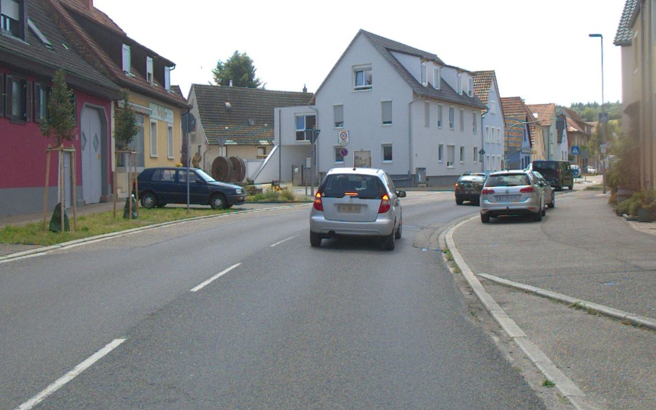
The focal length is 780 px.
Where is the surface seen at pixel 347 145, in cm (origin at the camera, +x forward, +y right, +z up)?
(5956, 145, 433)

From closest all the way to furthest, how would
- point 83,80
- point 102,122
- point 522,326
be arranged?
point 522,326 < point 83,80 < point 102,122

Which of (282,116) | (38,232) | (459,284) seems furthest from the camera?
(282,116)

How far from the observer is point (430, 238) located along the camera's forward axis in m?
18.6

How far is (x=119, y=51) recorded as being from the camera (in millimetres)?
34397

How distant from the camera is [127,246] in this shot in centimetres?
1516

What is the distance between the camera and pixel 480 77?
7351cm

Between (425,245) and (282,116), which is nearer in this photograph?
(425,245)

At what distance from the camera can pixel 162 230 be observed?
1887 centimetres

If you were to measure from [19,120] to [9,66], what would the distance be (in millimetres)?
2260

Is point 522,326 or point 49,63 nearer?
point 522,326

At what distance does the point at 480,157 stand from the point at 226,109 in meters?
30.3

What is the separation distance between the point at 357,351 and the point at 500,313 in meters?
2.58

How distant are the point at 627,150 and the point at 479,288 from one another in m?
20.2

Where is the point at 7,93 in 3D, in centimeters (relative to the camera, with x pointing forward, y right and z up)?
(2233, -927, 307)

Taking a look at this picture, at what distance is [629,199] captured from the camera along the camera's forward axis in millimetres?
23306

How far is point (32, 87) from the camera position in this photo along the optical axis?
24236 mm

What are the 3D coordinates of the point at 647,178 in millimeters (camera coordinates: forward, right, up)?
(26324, 10787, 876)

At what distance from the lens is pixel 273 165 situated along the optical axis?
70406mm

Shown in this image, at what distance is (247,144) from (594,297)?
70.2 metres

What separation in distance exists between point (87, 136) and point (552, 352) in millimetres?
26179

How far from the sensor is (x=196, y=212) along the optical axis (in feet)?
79.5

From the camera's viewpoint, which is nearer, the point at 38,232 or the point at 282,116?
the point at 38,232
